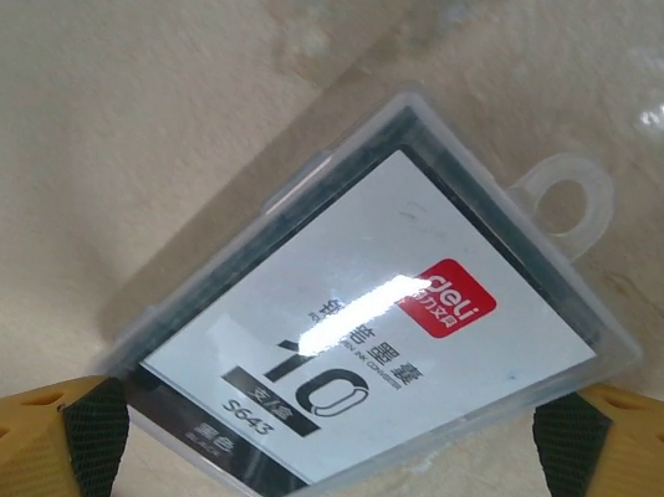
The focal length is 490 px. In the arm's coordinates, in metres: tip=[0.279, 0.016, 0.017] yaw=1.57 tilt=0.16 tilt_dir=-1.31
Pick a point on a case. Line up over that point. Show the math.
Case: at (394, 310)
Spot straight below the gripper: (330, 399)
Gap right in the image ≈ 0.011 m
Gap up in the image ≈ 0.026 m
Image right, in the arm's axes = (cos(yaw), sin(yaw)) = (cos(1.57), sin(1.57)) = (0.001, 1.000)
Image up, in the arm's axes = (-sin(yaw), cos(yaw)) = (-1.000, 0.001)
Move = gap right · image right + gap up · image up = 0.011 · (0.001, 1.000) + 0.026 · (-1.000, 0.001) = (-0.026, 0.011) m
Goal = tip + move = (0.279, 0.016) + (-0.026, 0.011) = (0.253, 0.027) m
Length of the move = √((-0.026)² + 0.011²) = 0.028 m
Lined up already (within 0.02 m)? 0.028 ≥ 0.02, so no
